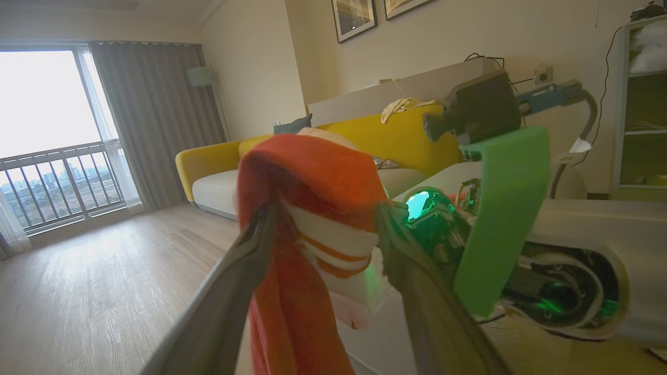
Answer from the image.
Operator: Camera-to-pixel [76, 173] range? Tell me briefly.
Robot: 8.6 feet or so.
Operator: In three-dimensional space, how far apart are pixel [76, 173] and pixel [192, 221]? Tell me briefly.
Robot: About 5.1 feet, straight-line.
Operator: Which of pixel [599, 46] or pixel [59, 121] is the shorter distance from the camera? Answer in a sentence.
Robot: Pixel [599, 46] is closer to the camera.
